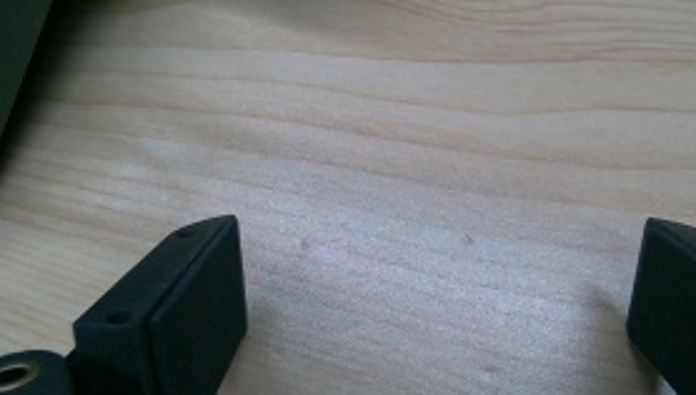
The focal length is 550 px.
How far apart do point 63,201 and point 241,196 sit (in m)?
0.04

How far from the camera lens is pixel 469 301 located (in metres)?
0.10

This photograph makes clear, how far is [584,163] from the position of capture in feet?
0.39

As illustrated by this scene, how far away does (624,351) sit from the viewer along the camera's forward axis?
9.6 centimetres

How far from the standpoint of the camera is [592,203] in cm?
11.2

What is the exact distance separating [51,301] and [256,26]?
8.2 cm

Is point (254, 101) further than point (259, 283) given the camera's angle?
Yes

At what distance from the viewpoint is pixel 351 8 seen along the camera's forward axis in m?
0.15

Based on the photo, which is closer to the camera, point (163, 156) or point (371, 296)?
point (371, 296)

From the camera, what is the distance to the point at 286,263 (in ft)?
0.36

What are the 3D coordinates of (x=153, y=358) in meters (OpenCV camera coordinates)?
(-0.022, 0.019, 0.063)

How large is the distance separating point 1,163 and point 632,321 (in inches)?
5.41

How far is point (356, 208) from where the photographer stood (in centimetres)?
11.6

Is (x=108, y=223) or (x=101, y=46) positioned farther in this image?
(x=101, y=46)

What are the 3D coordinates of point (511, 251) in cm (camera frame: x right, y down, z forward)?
(3.3, 1.1, 10.8)

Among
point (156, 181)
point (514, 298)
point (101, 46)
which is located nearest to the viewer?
point (514, 298)

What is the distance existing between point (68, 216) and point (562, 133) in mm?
110

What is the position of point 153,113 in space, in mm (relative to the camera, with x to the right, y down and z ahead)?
(-45, -19, 133)

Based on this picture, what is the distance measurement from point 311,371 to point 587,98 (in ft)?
0.29

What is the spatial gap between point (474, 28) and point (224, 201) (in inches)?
3.04

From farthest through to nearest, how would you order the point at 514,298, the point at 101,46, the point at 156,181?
1. the point at 101,46
2. the point at 156,181
3. the point at 514,298

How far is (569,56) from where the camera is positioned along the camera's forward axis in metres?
0.13

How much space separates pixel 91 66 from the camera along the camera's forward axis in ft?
0.47
